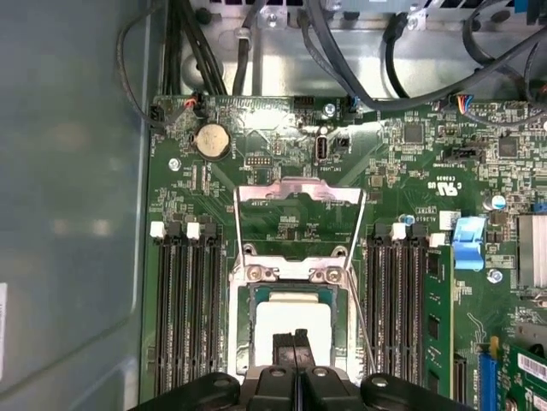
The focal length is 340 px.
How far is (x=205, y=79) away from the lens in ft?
0.729

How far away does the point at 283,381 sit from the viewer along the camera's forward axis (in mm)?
101

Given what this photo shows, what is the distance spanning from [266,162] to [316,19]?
0.085m

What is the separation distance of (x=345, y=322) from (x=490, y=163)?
13.1 centimetres

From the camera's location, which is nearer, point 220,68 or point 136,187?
point 136,187

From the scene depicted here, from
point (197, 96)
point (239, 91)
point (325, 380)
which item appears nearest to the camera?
point (325, 380)

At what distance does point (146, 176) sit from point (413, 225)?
0.521 ft

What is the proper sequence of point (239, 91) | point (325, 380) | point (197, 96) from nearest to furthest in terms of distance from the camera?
point (325, 380) < point (197, 96) < point (239, 91)

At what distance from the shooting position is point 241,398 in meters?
0.098

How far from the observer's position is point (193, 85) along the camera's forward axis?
22.8 cm

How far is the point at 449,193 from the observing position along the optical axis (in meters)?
0.205

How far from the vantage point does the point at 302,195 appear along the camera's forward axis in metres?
0.206

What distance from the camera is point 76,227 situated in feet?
0.460

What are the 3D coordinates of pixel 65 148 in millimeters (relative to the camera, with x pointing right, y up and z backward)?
(-81, 24, -131)

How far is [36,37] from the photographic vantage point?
11.4 centimetres

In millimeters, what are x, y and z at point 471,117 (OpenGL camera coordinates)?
(113, 52, -191)

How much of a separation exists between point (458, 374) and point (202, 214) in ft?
0.571

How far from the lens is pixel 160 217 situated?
20.7cm

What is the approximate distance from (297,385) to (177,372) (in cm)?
11.6

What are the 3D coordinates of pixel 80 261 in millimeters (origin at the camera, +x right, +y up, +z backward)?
(-81, -22, -144)

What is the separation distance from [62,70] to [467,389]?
0.857 ft

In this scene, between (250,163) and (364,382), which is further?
(250,163)

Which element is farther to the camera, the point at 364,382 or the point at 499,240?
the point at 499,240
